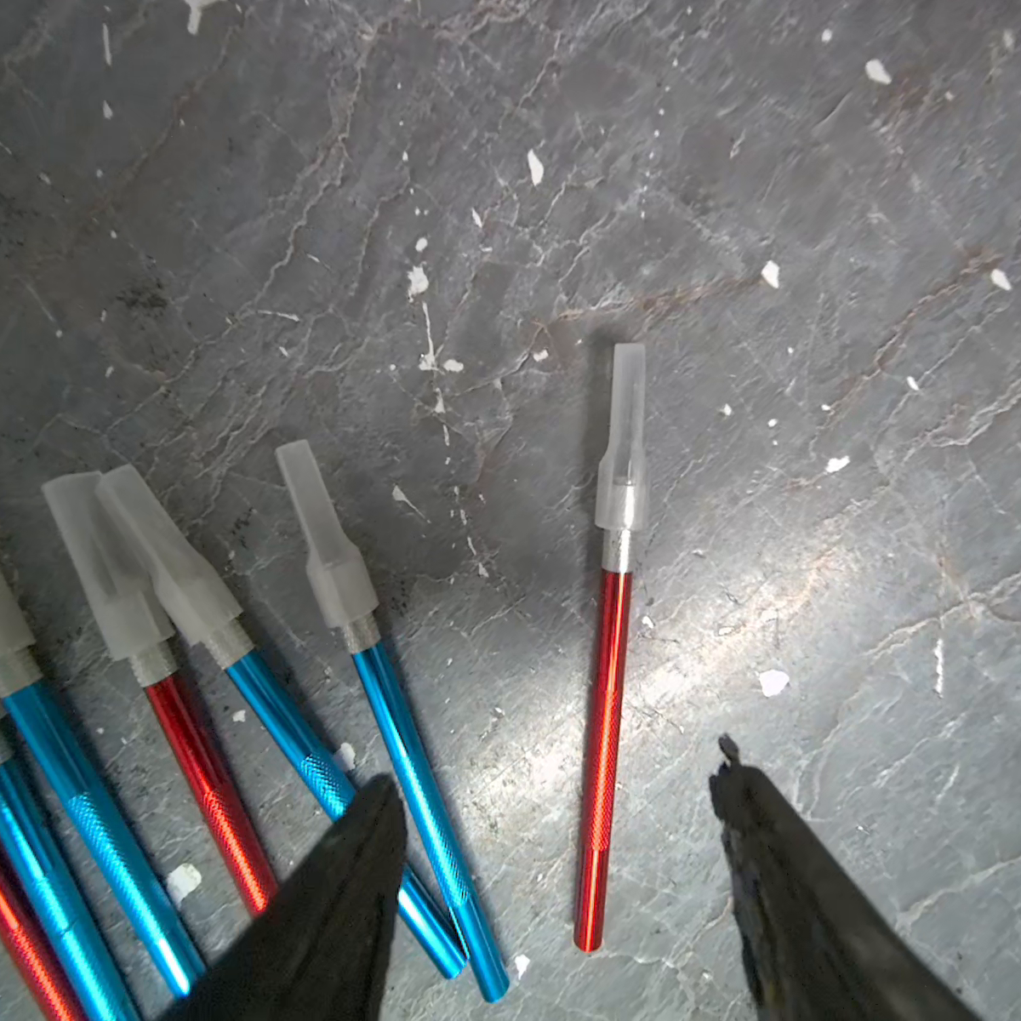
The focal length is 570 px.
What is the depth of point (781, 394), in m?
0.141
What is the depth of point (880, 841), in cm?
15.5
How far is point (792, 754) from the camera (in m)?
0.151
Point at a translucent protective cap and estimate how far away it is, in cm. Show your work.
Position in the image: (336, 568)
Edge pixels: (285, 445), (355, 620)
Span in the image = √((355 - 285)² + (620 - 445)²) = 188 px
Actual span ≈ 4.2 cm
Depth = focal length × actual span / span in the image = 570 × 4.2 / 188 = 12.7 cm
